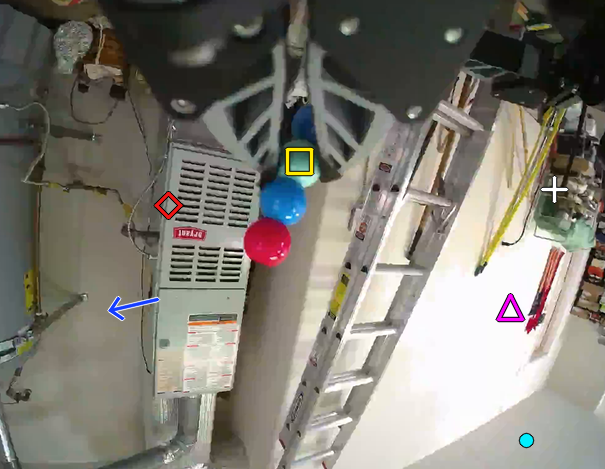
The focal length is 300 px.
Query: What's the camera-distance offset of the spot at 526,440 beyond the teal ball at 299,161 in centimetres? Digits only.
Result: 251
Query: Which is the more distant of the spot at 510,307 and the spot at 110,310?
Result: spot at 510,307
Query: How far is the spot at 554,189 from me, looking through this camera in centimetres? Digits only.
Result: 218
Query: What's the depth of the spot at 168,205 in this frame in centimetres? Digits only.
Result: 101
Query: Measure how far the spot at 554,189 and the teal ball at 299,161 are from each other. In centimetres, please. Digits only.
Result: 293
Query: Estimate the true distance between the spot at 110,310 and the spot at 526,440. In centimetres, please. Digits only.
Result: 406
